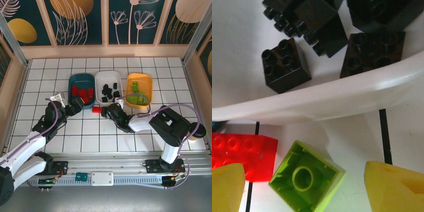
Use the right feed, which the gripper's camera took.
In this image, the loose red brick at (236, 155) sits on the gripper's left.
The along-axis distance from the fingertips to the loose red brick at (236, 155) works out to 2.9 cm.
